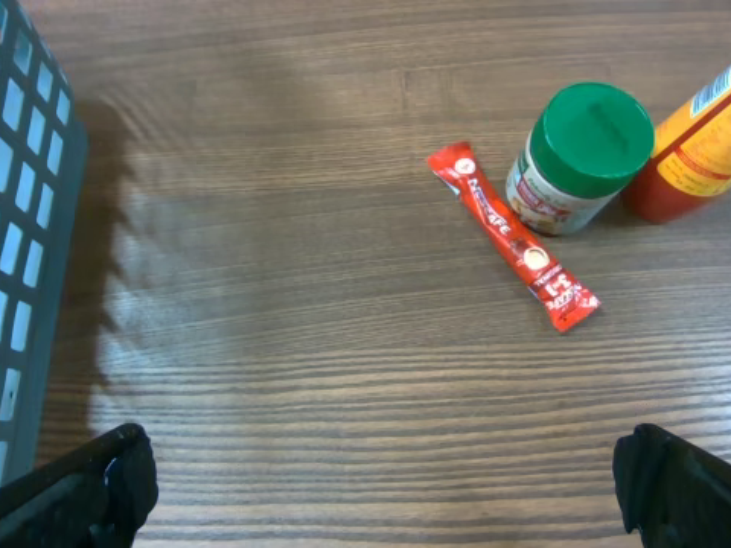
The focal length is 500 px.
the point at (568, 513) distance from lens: 0.289 m
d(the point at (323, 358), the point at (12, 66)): 0.237 m
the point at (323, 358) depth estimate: 0.322 m
